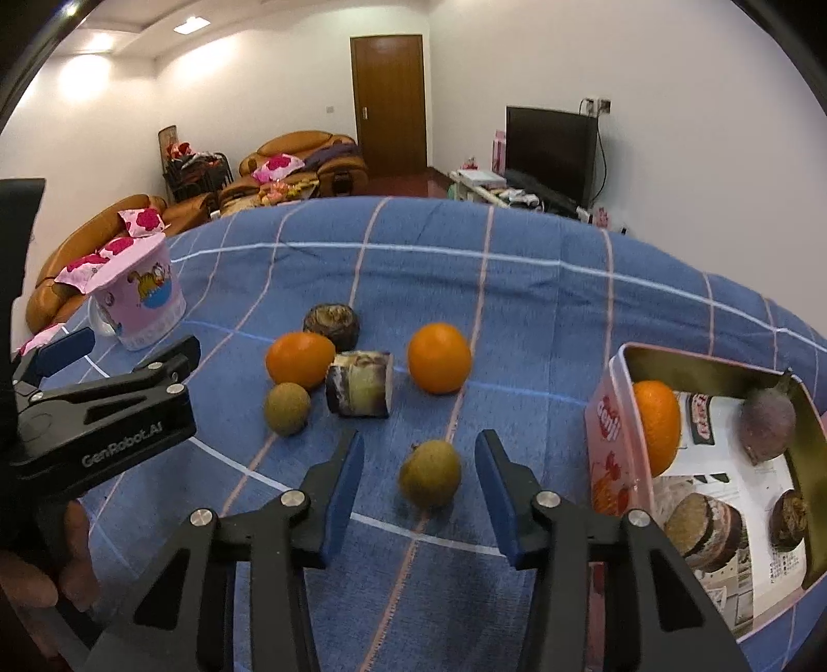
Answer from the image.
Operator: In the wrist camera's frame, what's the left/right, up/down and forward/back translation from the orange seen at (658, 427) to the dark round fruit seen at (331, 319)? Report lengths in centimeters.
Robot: Left: 15.7 centimetres, up: 5.3 centimetres and forward: 9.0 centimetres
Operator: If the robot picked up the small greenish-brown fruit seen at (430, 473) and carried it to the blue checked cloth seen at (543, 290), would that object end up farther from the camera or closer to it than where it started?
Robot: Farther
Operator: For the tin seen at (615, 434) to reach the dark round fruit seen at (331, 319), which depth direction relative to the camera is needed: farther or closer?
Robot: Farther
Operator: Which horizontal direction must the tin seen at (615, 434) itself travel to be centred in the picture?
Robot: Left
